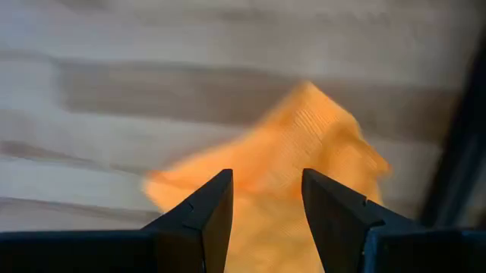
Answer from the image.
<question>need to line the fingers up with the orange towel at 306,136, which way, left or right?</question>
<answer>Right</answer>
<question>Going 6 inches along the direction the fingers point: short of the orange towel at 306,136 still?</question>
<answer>No</answer>
